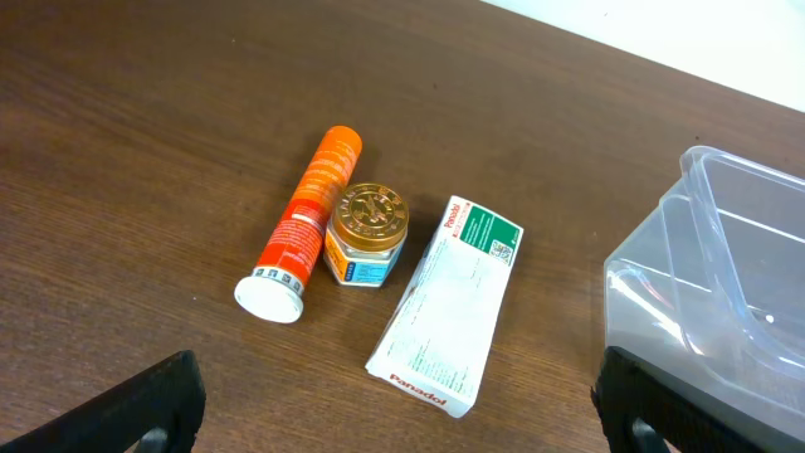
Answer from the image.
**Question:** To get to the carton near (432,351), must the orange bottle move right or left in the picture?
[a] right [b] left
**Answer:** [a]

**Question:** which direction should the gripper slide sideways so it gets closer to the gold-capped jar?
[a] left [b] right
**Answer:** [a]

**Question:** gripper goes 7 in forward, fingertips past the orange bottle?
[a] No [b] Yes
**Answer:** [b]

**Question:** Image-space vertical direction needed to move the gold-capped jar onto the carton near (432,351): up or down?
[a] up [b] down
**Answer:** [b]

